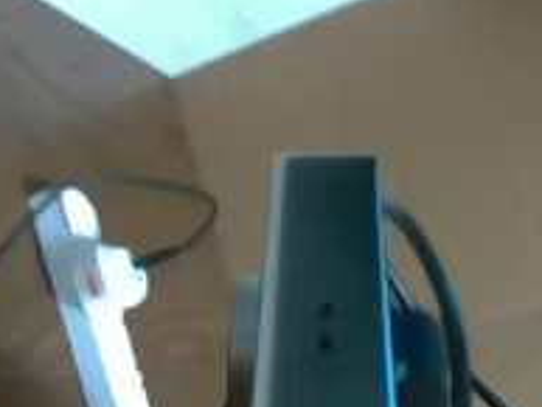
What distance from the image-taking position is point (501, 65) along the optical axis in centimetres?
107.2

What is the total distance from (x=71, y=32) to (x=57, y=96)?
0.371ft

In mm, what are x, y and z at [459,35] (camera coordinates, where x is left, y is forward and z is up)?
(-224, 1093, 196)

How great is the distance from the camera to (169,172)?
1.094m

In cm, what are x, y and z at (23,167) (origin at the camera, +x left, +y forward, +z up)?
(19.7, 75.9, 2.7)

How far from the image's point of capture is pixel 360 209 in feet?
0.363

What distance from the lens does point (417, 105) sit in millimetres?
1099

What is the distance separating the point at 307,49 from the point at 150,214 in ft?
1.031

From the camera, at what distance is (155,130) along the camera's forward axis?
42.85 inches

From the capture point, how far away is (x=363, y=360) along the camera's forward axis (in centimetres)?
9.0

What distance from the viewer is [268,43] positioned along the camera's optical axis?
1.170m

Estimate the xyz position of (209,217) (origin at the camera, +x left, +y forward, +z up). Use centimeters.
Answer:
(7.5, 115.3, -2.0)

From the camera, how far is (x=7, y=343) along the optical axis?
25.05 inches

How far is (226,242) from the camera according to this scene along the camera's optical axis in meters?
1.156
